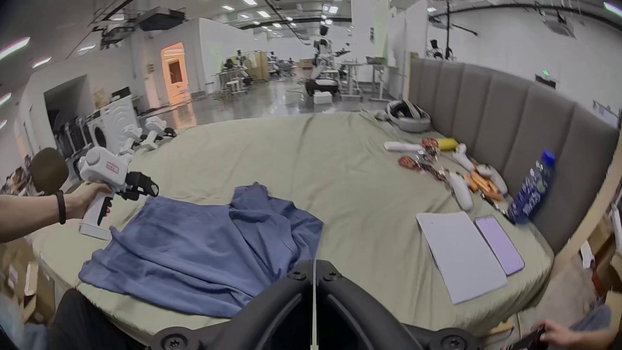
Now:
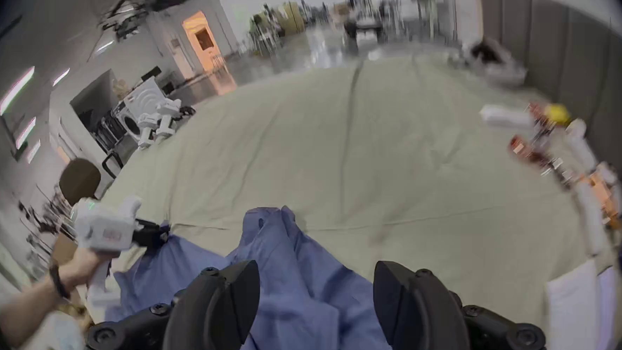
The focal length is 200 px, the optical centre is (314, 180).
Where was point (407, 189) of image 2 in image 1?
[328, 179]
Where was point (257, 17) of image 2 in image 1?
[229, 60]
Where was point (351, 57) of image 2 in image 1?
[307, 111]
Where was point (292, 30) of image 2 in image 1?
[258, 79]
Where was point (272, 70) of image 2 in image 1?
[233, 116]
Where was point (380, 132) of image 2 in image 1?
[316, 155]
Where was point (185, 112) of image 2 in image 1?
[168, 133]
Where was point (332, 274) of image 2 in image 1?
[286, 206]
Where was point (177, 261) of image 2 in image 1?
[179, 217]
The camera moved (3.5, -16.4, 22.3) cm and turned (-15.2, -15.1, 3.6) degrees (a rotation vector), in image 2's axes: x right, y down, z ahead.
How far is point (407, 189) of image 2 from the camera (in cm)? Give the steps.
Match in image 1: (328, 179)
Lens distortion: too large to triangulate
Depth ~ 27.6 cm
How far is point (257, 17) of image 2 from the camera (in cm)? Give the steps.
Match in image 1: (229, 60)
Lens distortion: too large to triangulate
Depth ~ 454.2 cm
